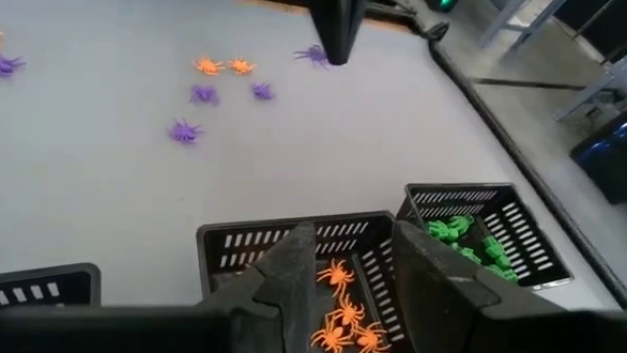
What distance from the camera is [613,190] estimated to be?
7.907ft

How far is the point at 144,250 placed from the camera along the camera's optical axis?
0.839 feet

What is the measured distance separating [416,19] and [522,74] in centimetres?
311.6

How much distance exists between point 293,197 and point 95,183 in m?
0.161

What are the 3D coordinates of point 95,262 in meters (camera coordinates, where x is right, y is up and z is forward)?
(-0.149, -0.059, 0.240)

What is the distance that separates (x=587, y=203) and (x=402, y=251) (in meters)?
2.834

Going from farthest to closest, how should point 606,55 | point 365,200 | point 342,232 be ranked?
point 606,55
point 365,200
point 342,232

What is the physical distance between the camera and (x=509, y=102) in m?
2.734

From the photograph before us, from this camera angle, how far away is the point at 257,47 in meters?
0.445

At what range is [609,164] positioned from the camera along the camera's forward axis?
2.433 metres

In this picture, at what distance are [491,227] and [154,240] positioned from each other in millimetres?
346

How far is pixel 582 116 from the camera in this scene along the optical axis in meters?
3.100

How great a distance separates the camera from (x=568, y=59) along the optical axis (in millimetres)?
3883

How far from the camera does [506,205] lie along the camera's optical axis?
1.239 ft

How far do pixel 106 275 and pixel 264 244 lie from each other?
0.108 metres

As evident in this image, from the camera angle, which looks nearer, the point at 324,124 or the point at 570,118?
the point at 324,124

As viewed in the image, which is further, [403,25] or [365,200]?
[403,25]

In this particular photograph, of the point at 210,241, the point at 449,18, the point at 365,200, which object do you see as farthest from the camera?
the point at 449,18

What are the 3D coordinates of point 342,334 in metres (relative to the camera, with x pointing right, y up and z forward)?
(0.023, -0.121, 0.264)

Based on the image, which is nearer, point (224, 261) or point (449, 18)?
point (224, 261)

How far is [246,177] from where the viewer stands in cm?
32.5

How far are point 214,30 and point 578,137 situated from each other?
10.895ft

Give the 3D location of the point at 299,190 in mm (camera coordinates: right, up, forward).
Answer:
(-14, -14, 337)
